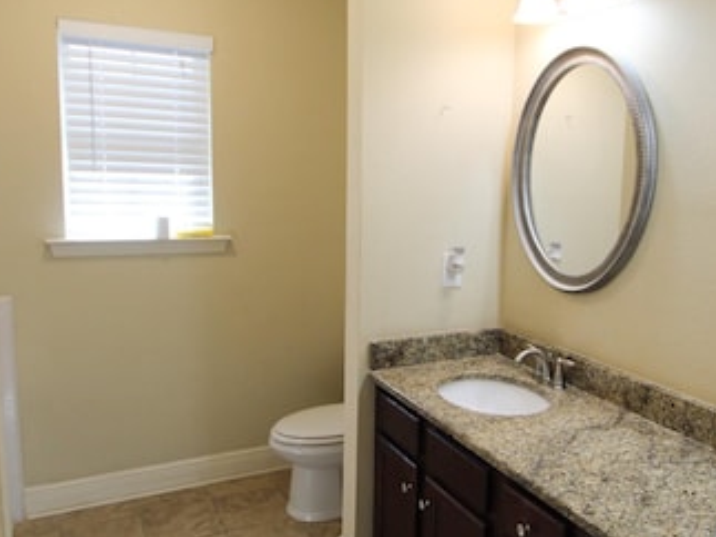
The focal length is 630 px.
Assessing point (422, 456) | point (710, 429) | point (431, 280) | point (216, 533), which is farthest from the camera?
point (216, 533)

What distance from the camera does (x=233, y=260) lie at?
10.2 feet

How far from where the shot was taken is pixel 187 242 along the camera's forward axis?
3019mm

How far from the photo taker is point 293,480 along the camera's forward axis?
2.90 metres

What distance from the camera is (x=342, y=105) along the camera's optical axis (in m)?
3.23

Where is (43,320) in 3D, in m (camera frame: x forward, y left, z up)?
(2.86, 1.32, -0.22)

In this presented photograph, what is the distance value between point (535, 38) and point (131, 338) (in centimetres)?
215

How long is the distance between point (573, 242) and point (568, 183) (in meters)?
0.21

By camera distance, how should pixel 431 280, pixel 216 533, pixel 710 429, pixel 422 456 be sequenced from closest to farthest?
pixel 710 429, pixel 422 456, pixel 431 280, pixel 216 533

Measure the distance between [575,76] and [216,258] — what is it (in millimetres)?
1824

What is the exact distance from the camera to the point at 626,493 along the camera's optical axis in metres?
1.36

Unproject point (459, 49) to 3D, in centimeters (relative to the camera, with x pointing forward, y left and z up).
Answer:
(227, -38, 79)

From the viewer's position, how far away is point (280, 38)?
3.06 meters

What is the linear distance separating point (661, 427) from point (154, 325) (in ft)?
7.26

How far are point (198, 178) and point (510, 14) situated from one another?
1587 millimetres

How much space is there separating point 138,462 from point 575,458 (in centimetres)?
223

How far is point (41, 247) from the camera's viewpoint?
282cm

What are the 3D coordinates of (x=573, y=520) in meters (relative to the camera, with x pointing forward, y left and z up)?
(1.33, -0.47, -0.54)

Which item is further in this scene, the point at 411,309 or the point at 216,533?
the point at 216,533

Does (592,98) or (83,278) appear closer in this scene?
(592,98)

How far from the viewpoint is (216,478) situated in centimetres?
323

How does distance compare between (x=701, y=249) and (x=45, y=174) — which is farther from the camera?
(x=45, y=174)

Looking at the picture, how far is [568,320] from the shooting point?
2150 mm
